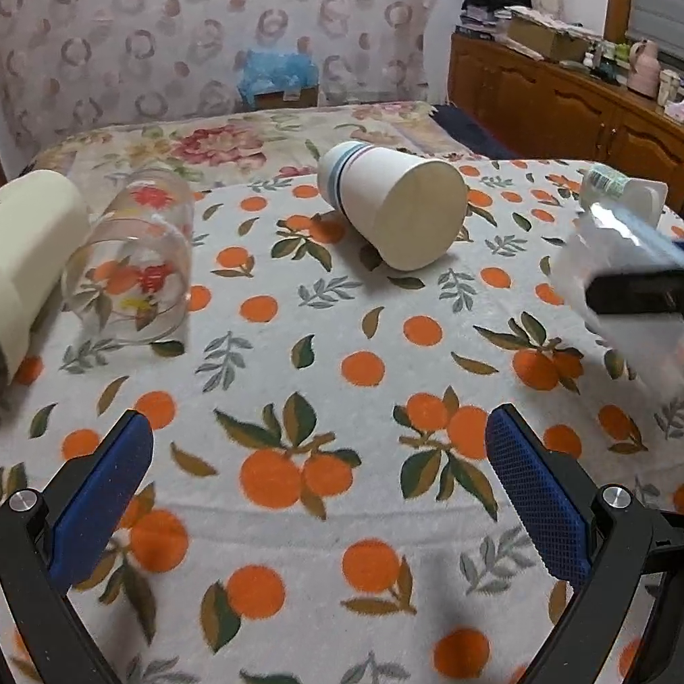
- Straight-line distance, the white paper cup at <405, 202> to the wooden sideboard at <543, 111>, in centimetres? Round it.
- Around 169 centimetres
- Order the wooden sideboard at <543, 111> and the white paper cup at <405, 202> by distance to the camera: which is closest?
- The white paper cup
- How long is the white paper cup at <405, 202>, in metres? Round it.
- Around 0.10 metres
